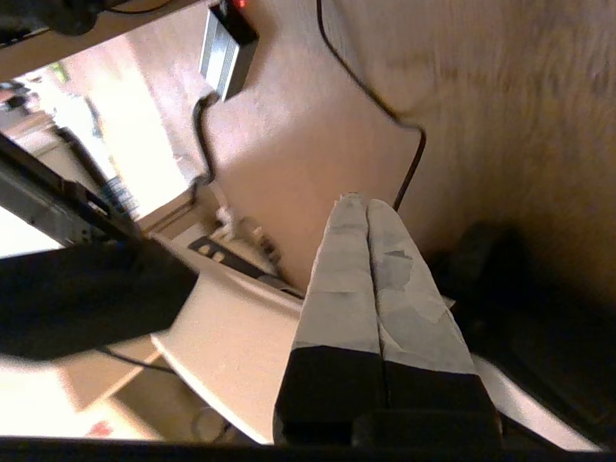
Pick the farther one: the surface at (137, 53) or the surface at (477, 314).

The surface at (137, 53)

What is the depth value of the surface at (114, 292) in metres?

0.253 metres

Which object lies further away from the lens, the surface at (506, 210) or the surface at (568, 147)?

The surface at (506, 210)

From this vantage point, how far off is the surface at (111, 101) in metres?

1.688 metres

